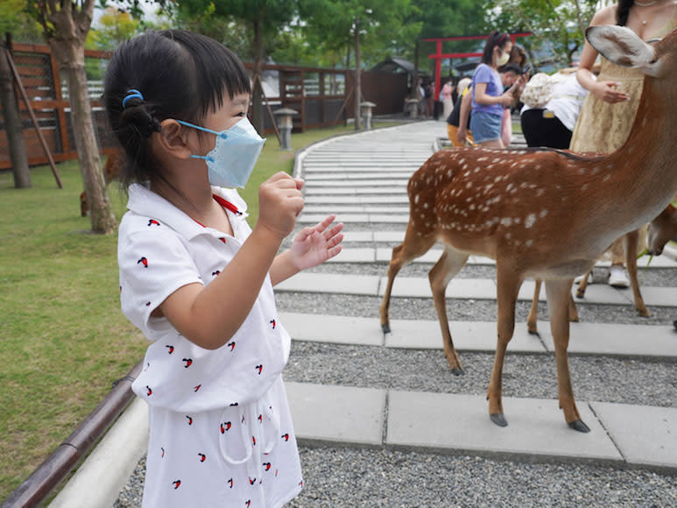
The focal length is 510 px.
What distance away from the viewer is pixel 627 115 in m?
3.57

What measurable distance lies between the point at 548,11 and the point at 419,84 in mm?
16175

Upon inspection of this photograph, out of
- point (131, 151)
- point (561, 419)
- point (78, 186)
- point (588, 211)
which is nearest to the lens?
point (131, 151)

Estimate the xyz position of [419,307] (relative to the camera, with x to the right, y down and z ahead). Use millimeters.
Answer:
(635, 424, 3999)

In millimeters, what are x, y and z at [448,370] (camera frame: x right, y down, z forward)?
(652, 690, 2997)

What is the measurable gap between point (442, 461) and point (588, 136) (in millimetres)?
2742

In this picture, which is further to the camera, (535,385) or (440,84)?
(440,84)

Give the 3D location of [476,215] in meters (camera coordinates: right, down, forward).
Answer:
(0.68, -0.19, 2.52)

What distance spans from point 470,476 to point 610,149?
2.66 m

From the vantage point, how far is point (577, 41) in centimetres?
1363

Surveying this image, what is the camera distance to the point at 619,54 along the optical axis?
1794mm

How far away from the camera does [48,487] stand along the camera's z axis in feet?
5.76

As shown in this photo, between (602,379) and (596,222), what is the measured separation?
1.28 meters

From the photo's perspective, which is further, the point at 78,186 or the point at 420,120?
the point at 420,120

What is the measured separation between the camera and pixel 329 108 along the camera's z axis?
836 inches

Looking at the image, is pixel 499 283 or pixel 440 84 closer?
pixel 499 283

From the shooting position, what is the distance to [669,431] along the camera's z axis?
7.87 feet

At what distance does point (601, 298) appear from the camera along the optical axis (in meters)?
4.06

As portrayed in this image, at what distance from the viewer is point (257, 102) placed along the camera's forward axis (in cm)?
1538

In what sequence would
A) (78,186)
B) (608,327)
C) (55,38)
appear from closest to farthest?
(608,327)
(55,38)
(78,186)

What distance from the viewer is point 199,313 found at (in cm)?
97

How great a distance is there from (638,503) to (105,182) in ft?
18.3

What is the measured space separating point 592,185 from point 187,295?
5.75ft
